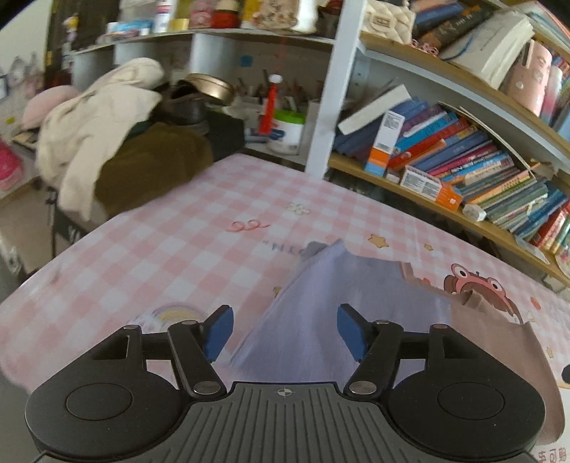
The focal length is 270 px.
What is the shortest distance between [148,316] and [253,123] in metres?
0.631

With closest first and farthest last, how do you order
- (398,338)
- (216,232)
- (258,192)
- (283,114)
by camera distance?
(398,338) < (216,232) < (258,192) < (283,114)

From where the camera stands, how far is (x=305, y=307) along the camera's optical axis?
0.812 feet

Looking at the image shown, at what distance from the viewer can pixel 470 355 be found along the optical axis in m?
0.068

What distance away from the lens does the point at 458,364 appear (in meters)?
0.061

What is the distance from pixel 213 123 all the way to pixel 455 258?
56.9cm

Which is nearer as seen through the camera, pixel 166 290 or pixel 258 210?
pixel 166 290

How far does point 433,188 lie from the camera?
0.499 m

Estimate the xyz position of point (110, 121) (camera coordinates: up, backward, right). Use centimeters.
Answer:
(23.2, -37.9, -32.8)

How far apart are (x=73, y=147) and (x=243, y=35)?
516mm

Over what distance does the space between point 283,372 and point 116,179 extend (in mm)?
359

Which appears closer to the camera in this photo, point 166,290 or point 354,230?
point 166,290

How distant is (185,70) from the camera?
65.1cm

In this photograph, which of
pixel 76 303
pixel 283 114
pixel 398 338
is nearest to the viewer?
pixel 398 338

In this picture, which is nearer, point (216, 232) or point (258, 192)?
point (216, 232)

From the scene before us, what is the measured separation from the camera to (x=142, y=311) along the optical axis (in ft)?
0.745

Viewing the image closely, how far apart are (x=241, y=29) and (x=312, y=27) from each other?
0.667ft

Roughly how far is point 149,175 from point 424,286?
42.8cm

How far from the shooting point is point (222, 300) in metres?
0.261

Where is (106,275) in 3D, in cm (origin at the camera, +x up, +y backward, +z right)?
(-3.3, -24.7, -20.1)

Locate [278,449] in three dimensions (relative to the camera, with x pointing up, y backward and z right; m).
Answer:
(-0.040, -0.040, -0.002)

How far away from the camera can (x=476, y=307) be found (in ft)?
0.977

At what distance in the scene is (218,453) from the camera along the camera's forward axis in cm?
3.8
